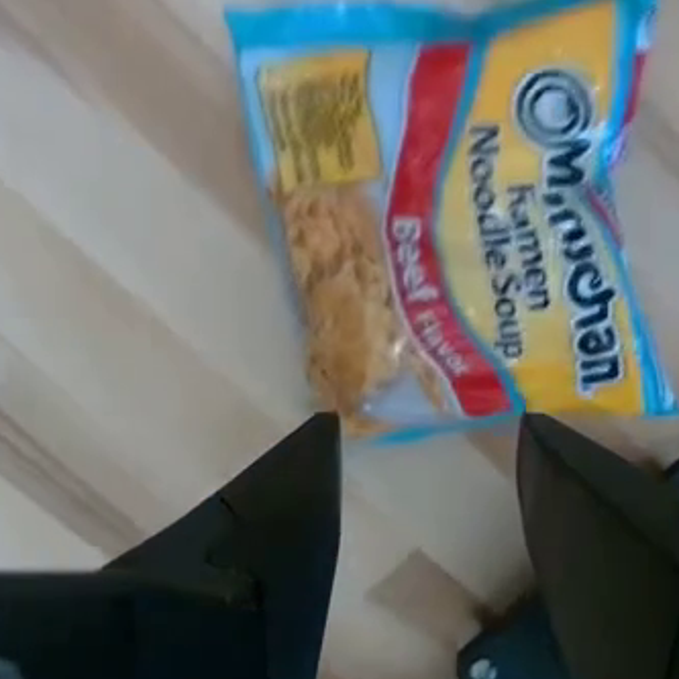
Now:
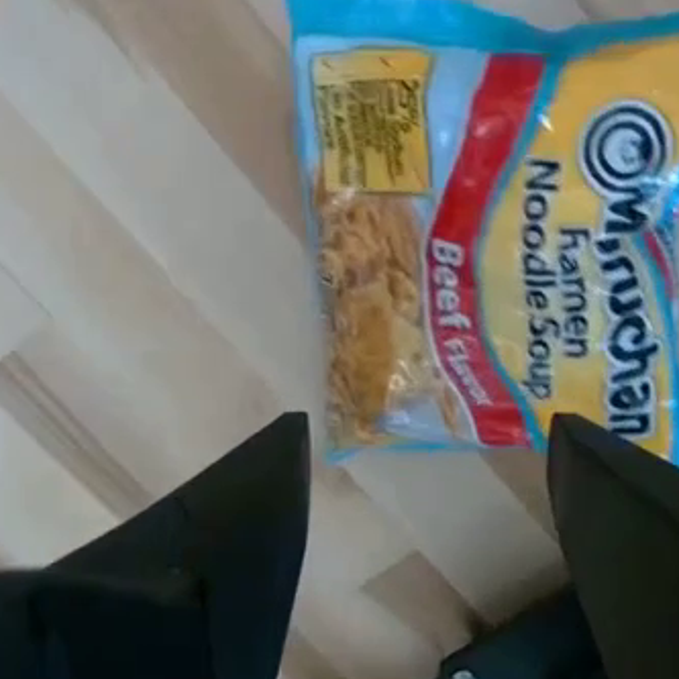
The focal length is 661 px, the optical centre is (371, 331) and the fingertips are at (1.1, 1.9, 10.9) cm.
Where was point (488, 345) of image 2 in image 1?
[457, 313]
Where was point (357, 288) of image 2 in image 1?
[326, 281]
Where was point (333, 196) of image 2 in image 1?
[292, 195]
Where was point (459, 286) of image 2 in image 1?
[421, 258]
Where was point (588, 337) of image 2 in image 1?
[548, 287]
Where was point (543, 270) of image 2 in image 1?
[497, 228]
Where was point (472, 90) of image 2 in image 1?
[407, 77]
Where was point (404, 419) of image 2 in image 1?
[387, 403]
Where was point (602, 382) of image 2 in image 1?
[568, 330]
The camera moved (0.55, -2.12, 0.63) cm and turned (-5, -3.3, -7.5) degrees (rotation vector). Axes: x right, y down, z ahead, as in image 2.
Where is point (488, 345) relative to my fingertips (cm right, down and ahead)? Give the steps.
Same point in image 1: (457, 313)
Lens distortion: small
With the camera's turn undone = (457, 313) rotated by (5, 3.3, 7.5) degrees = (502, 269)
Parallax in y = 269 - 345 = -76 px
Pixels from centre = 269 - 331 = -62 px
Depth = (focal length · move down - pixels from centre · move ahead) / parallax = (661 · (-2.12) - (-62) · 0.63) / (-76) = (-1401.32 - (-39.06)) / (-76) = -1362.26 / (-76) = 17.9 cm
Right of the camera = (x - centre x) · depth / focal length = (488 - 371) · 17.9 / 661 = 3.2 cm
Down from the camera = (y - centre y) · depth / focal length = (345 - 331) · 17.9 / 661 = 0.4 cm
Offset = (right, down, depth) - fingertips = (3.2, 0.4, 17.9) - (1.1, 1.9, 10.9) = (2.1, -1.5, 7.0) cm
If I closed now, would that point be between the fingertips? no
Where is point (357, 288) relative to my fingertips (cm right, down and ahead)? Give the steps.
Same point in image 1: (326, 281)
Lens distortion: small
With the camera's turn undone = (326, 281) rotated by (5, 3.3, 7.5) degrees = (375, 220)
Parallax in y = 220 - 288 = -68 px
Pixels from centre = 220 - 331 = -111 px
Depth = (focal length · move down - pixels from centre · move ahead) / parallax = (661 · (-2.12) - (-111) · 0.63) / (-68) = (-1401.32 - (-69.93)) / (-68) = -1331.39 / (-68) = 19.6 cm
Right of the camera = (x - centre x) · depth / focal length = (357 - 371) · 19.6 / 661 = -0.4 cm
Down from the camera = (y - centre y) · depth / focal length = (288 - 331) · 19.6 / 661 = -1.3 cm
Offset = (right, down, depth) - fingertips = (-0.4, -1.3, 19.6) - (1.1, 1.9, 10.9) = (-1.5, -3.2, 8.7) cm
If I closed now, would that point be between the fingertips? no
